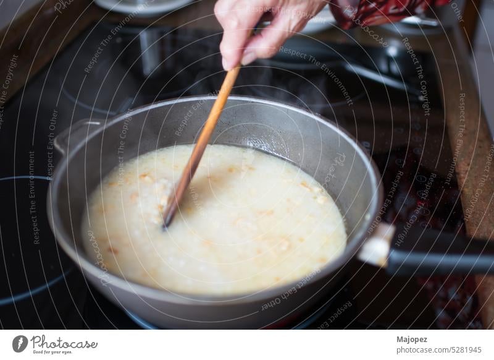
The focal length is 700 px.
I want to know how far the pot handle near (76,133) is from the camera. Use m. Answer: About 0.676 m.
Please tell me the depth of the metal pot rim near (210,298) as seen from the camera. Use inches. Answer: About 21.4 in.
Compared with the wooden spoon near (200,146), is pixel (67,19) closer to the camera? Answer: No.
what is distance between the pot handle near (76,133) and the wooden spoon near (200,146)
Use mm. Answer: About 126 mm.
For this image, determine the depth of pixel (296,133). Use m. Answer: About 0.745 m.
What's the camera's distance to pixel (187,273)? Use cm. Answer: About 61.5 cm.
